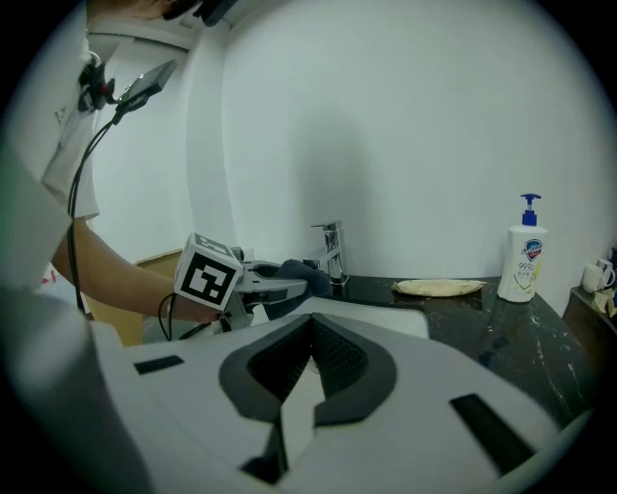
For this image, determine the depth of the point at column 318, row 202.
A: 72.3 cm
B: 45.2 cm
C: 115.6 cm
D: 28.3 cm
B
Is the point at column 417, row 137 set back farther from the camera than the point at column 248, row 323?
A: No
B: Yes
B
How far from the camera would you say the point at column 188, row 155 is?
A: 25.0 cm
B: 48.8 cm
B
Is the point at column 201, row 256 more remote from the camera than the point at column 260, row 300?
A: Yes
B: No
B
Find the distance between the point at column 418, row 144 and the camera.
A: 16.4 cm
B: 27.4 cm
B
